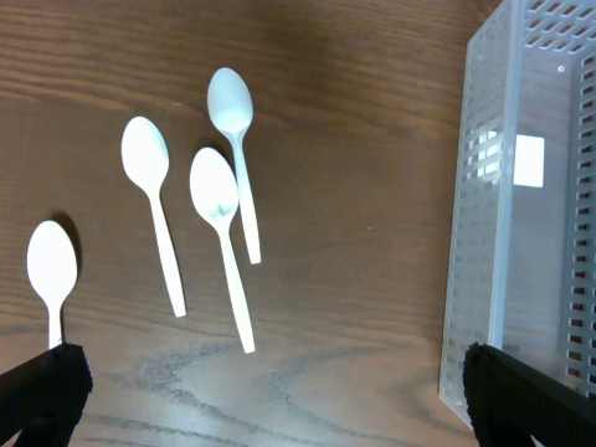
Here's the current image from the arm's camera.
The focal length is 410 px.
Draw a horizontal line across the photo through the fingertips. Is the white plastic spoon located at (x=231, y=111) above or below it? above
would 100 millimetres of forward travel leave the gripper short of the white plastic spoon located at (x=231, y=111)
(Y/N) Y
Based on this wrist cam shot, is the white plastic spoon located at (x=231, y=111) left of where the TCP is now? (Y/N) Y
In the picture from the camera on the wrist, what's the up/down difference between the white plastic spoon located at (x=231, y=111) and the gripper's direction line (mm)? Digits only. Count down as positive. -9
